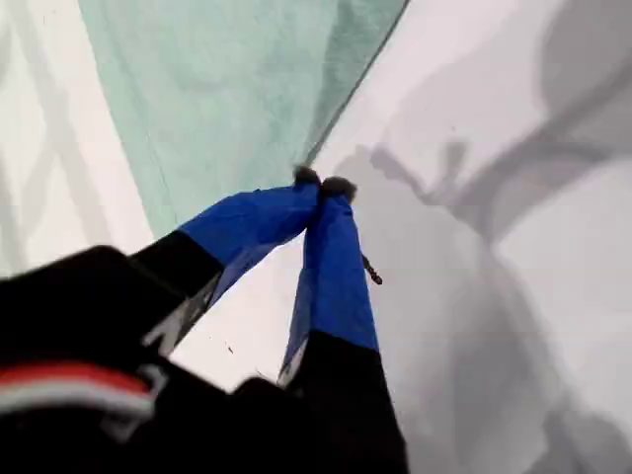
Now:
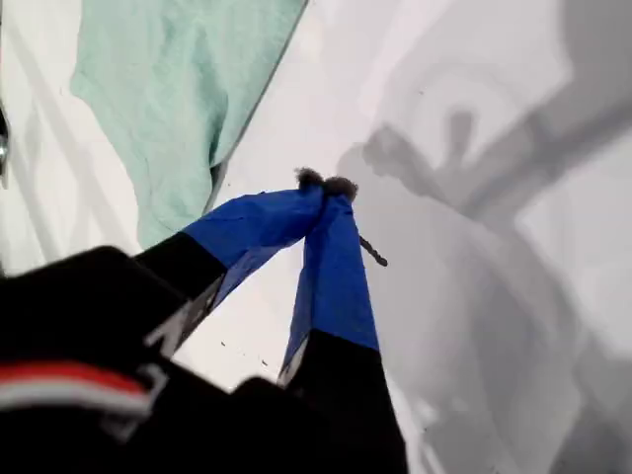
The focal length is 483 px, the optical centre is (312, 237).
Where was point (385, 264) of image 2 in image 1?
[380, 282]
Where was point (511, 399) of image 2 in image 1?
[479, 434]
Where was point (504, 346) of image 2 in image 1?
[484, 386]
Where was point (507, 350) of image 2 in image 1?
[486, 390]
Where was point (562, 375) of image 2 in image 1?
[532, 423]
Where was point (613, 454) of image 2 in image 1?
out of view
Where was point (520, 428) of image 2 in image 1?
[483, 460]
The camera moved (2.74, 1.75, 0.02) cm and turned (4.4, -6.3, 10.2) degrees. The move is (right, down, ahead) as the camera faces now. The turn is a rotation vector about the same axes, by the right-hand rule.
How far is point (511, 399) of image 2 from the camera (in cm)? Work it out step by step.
Same point in image 1: (479, 434)
Lens distortion: small
Without the rotation = (479, 434) rotated by (-4.4, 6.3, -10.2) degrees = (587, 449)
Parallax in x = 587 - 511 = 76 px
Pixels from centre = 587 - 312 = 275 px
Depth = (focal length * move right - pixels from centre * move ahead) / parallax = (483 * 2.74 - 275 * 0.02) / 76 = (1323.42 - 5.5) / 76 = 1317.92 / 76 = 17.3 cm
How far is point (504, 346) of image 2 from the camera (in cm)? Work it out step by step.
Same point in image 1: (484, 386)
Lens distortion: small
Without the rotation = (484, 386) rotated by (-4.4, 6.3, -10.2) degrees = (581, 396)
Parallax in x = 581 - 504 = 77 px
Pixels from centre = 581 - 312 = 269 px
Depth = (focal length * move right - pixels from centre * move ahead) / parallax = (483 * 2.74 - 269 * 0.02) / 77 = (1323.42 - 5.38) / 77 = 1318.04 / 77 = 17.1 cm
